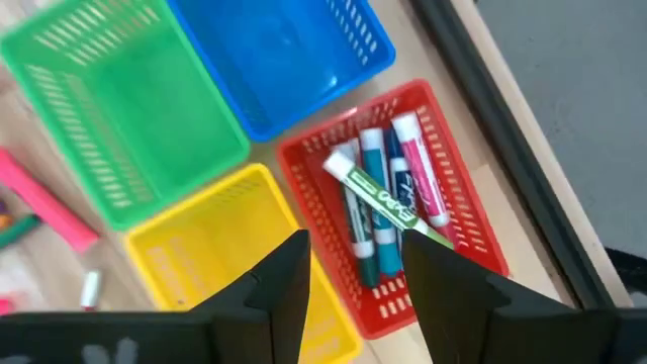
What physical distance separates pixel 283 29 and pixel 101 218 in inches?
8.85

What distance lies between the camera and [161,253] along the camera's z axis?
246 millimetres

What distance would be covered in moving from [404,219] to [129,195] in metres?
0.211

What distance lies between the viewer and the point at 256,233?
28.1 centimetres

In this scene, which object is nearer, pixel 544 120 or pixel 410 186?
pixel 410 186

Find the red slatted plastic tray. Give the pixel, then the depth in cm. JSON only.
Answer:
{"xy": [475, 228], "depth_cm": 23.8}

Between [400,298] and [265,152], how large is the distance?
0.160 m

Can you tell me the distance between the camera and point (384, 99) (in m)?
0.220

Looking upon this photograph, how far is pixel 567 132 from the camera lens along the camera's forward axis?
1118 millimetres

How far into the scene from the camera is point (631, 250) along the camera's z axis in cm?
113.8

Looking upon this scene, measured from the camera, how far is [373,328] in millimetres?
234

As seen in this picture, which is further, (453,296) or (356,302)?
(356,302)

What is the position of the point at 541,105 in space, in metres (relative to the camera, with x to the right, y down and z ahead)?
(0.746, -0.266, 1.115)

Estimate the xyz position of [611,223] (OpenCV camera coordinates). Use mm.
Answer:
(1003, 142, 1134)

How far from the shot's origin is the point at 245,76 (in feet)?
0.896

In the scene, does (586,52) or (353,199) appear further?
(586,52)

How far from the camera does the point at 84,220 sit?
28.2 cm

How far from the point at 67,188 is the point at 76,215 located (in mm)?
26
